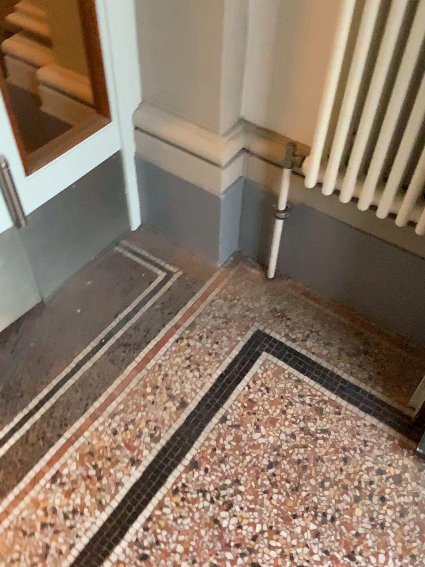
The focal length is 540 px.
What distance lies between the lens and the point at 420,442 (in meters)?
1.29

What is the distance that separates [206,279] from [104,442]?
571 mm

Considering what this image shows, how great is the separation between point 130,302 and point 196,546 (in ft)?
2.25

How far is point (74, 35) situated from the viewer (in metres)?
1.47

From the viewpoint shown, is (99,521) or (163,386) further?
(163,386)

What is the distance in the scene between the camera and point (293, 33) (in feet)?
3.92

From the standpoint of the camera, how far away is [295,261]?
5.28 ft

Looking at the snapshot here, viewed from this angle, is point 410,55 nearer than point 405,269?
Yes

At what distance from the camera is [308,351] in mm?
1493

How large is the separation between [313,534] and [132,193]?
1.05 m

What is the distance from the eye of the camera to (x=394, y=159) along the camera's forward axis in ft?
3.72

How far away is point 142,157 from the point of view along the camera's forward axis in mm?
1566

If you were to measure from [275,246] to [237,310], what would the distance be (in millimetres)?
221

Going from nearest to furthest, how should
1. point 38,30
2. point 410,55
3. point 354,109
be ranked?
point 410,55
point 354,109
point 38,30

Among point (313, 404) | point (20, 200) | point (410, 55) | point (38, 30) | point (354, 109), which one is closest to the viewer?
point (410, 55)

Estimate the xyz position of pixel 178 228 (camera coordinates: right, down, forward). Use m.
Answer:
(-0.11, -0.17, 1.68)

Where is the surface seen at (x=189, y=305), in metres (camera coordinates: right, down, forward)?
(-0.07, 0.06, 1.58)

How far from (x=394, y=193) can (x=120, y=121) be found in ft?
2.44

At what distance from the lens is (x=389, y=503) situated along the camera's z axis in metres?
1.24

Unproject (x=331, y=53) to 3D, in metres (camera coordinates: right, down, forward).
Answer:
(0.24, -0.46, 1.07)

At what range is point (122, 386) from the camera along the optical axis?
1.41 meters

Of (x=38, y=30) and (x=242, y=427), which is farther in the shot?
(x=38, y=30)

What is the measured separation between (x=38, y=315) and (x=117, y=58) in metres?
0.73
